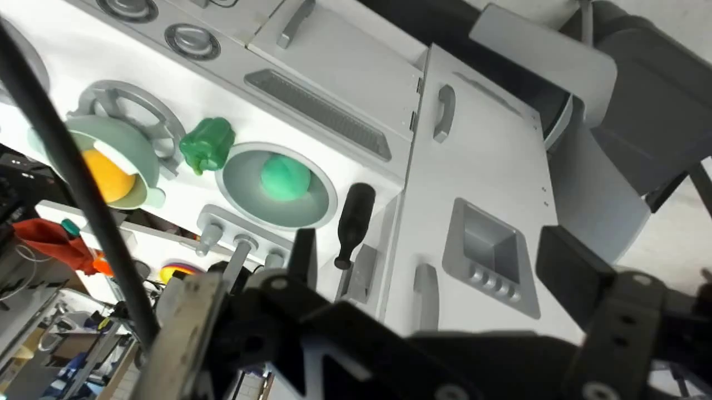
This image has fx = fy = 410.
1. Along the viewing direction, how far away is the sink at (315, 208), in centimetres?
Around 55.7 centimetres.
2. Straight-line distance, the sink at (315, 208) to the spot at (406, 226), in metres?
roughly 0.155 metres
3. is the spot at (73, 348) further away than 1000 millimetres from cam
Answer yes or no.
yes
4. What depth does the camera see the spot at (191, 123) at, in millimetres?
It's roughly 469 millimetres from the lens.
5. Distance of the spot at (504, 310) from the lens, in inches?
Maybe 18.0 inches.
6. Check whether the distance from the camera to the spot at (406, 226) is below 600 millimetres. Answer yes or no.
yes
